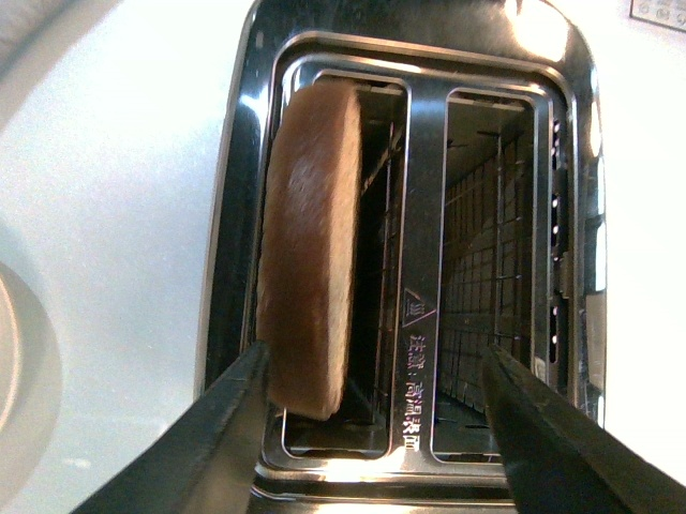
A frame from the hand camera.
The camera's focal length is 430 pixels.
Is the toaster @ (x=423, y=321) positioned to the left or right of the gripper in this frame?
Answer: right
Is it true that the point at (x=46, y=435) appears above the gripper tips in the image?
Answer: no
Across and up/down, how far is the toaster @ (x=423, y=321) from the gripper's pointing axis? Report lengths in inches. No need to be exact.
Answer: 1 in right, then 1 in down
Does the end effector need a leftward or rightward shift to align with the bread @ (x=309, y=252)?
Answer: left
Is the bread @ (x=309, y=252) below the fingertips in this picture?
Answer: no
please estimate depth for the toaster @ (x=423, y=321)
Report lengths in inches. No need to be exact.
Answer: 6 in
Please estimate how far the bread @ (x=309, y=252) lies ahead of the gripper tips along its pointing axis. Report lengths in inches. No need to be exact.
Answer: 1 in
